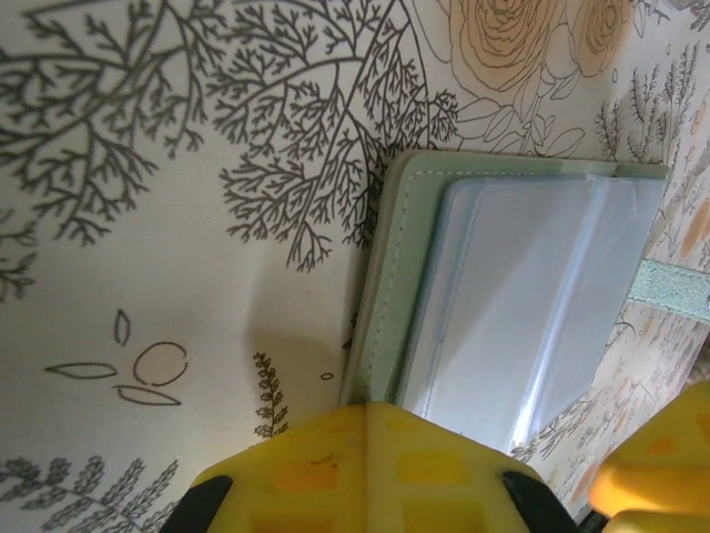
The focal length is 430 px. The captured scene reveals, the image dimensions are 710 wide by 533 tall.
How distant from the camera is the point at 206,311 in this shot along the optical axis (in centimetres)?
6.3

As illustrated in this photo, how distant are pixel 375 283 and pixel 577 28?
0.259 ft

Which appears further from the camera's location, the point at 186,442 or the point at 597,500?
the point at 597,500

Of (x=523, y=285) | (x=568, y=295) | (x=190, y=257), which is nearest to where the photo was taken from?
(x=190, y=257)

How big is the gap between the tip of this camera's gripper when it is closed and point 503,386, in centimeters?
5.4

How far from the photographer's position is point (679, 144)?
184mm

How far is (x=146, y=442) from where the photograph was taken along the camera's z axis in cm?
6.4

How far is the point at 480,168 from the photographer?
0.09 meters

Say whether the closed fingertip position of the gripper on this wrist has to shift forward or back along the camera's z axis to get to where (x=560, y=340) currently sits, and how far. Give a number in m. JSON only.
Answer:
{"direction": "forward", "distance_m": 0.053}

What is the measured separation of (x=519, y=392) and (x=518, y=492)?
8.6 centimetres

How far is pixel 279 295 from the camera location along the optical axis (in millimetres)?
71

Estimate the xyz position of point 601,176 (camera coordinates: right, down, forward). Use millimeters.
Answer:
(73, -28, 129)

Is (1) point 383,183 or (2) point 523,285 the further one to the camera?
(2) point 523,285

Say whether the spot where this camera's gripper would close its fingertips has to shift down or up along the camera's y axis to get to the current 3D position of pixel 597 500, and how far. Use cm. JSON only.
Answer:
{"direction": "down", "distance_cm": 2.0}

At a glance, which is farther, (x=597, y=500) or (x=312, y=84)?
(x=597, y=500)

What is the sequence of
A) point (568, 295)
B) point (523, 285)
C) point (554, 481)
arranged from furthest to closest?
point (554, 481) > point (568, 295) > point (523, 285)

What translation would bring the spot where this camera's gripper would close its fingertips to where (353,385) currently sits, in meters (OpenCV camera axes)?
(-0.003, -0.010, -0.006)

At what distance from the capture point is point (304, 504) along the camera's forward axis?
0.192ft

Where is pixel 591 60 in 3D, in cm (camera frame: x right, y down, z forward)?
(6.0, -5.3, 11.0)

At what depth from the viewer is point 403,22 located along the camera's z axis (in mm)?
67

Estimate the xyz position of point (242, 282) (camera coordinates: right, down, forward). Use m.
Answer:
(-0.018, 0.002, 0.065)

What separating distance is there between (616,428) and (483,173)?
1.122ft

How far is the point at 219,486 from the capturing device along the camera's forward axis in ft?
0.20

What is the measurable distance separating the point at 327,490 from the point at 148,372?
0.03 meters

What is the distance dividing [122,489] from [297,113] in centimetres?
6.1

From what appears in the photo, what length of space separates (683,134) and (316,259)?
0.19 m

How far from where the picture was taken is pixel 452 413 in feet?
0.37
